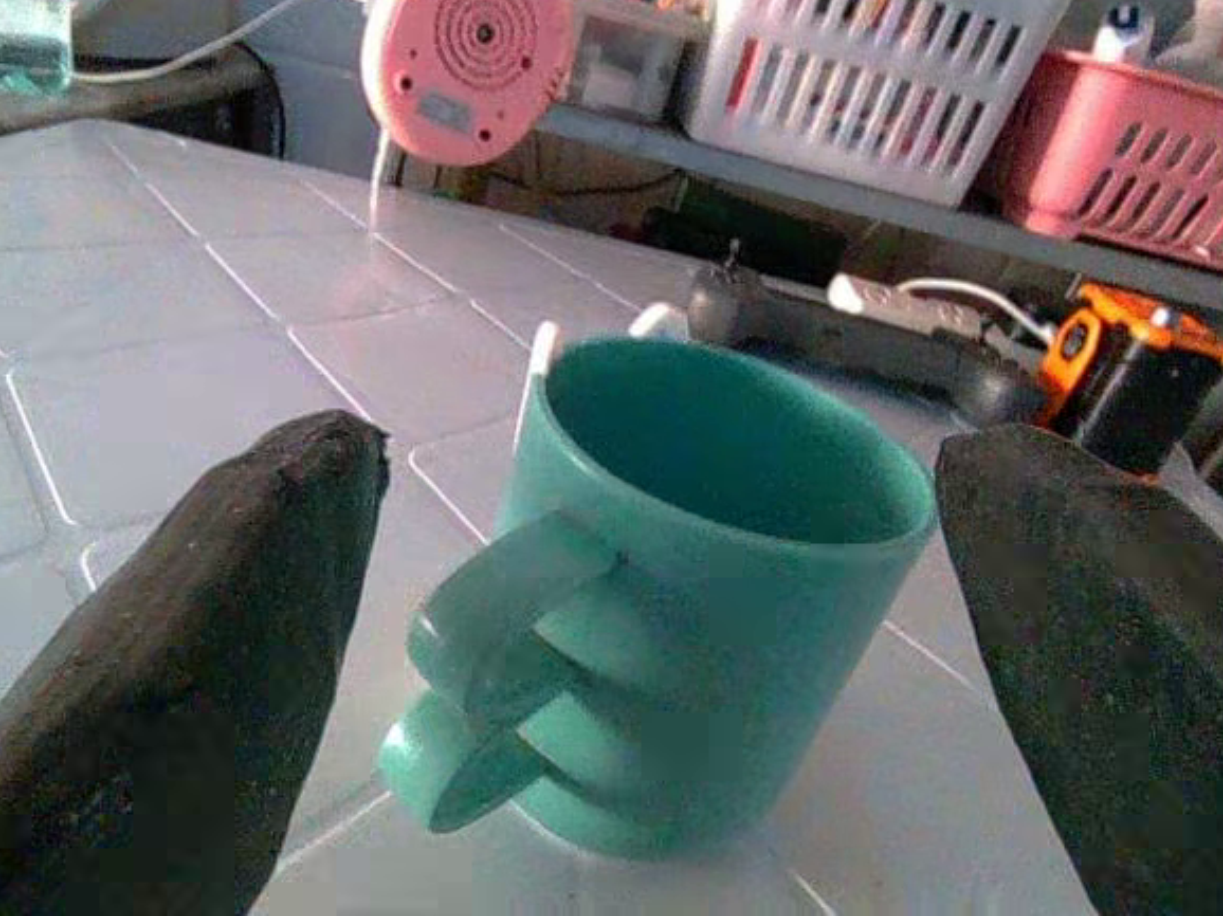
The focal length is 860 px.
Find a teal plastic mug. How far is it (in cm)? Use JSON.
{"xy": [712, 589], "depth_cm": 14.4}
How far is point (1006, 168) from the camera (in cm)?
66.1
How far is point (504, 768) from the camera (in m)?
0.164
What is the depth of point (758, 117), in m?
0.610
